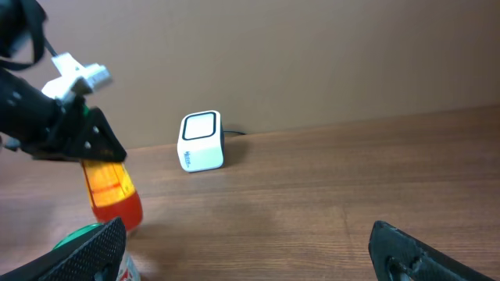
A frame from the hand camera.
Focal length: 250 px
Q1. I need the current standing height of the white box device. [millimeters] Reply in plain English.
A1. The white box device stands 86 mm high.

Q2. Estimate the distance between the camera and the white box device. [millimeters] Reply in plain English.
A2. The distance from the camera to the white box device is 508 mm.

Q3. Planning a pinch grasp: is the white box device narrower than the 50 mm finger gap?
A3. no

